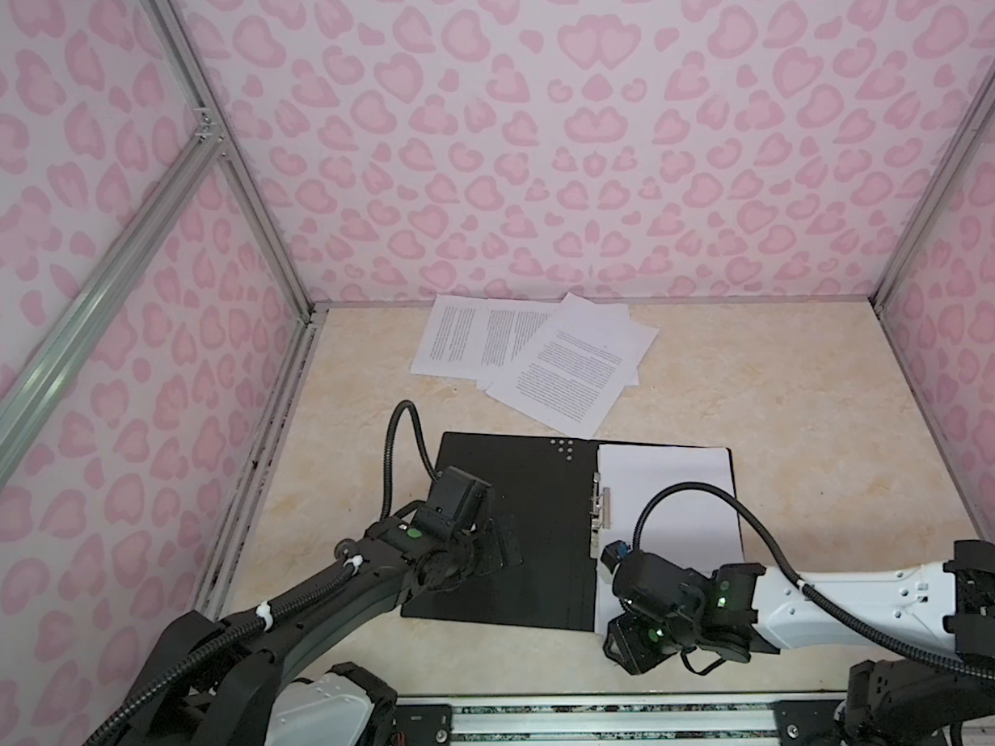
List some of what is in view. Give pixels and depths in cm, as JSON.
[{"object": "aluminium frame diagonal bar", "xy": [204, 145], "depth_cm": 90.6}]
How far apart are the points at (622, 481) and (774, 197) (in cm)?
57.7
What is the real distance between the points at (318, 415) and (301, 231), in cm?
34.7
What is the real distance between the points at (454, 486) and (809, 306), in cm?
86.0
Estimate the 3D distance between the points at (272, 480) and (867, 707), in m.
0.891
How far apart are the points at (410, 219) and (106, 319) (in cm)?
52.9
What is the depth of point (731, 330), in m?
1.190
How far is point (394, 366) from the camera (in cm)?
113.8
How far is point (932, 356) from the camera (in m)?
1.116
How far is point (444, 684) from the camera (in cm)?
80.9
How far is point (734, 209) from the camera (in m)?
1.107
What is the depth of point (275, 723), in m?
0.501
